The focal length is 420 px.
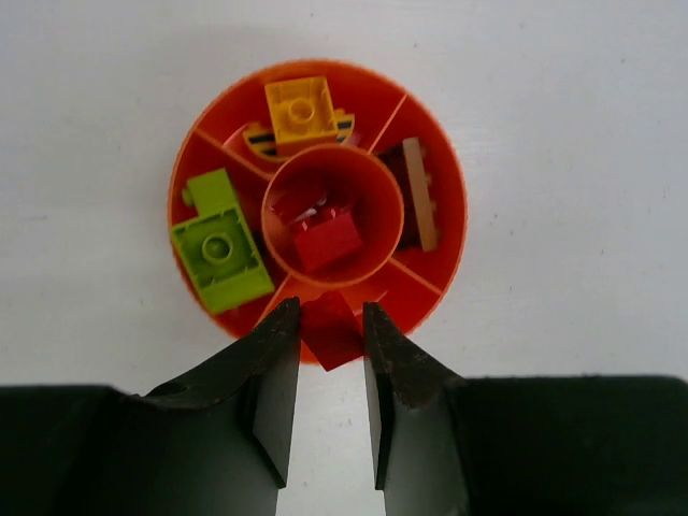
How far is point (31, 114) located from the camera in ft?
0.86

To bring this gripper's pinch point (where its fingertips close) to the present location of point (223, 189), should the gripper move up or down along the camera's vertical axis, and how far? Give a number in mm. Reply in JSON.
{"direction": "up", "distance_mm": 51}

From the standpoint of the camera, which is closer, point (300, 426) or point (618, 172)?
point (300, 426)

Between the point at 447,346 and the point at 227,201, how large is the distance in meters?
0.21

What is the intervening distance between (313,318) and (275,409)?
0.05 meters

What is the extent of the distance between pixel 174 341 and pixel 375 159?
0.645 ft

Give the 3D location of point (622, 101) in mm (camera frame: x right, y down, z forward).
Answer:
(224, -132, 337)

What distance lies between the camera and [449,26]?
306 millimetres

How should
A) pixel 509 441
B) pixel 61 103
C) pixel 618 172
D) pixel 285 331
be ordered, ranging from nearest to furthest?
1. pixel 509 441
2. pixel 285 331
3. pixel 61 103
4. pixel 618 172

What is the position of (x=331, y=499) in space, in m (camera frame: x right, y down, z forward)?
(-0.012, 0.181, 0.321)

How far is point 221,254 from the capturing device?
0.19 metres

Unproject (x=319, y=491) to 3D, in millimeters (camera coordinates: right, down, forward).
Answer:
(-21, 174, 319)

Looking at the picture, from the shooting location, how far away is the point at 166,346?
28.8 centimetres

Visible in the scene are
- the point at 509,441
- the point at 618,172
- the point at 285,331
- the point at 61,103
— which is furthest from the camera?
the point at 618,172

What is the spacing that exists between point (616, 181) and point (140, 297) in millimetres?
377

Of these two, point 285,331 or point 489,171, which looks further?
point 489,171

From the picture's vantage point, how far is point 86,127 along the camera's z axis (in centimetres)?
26.8

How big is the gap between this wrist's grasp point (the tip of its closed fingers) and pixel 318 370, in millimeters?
173

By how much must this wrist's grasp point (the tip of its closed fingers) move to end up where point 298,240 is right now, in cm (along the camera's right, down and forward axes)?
(-1.8, -2.8, 5.6)

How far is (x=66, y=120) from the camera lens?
0.870 feet

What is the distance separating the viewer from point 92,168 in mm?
270

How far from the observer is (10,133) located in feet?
0.85

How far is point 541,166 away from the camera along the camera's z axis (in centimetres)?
32.9

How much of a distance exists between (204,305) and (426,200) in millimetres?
128

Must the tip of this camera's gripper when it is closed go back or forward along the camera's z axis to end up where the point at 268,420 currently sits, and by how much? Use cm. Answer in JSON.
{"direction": "back", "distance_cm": 6.3}

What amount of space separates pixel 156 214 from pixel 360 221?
0.484ft
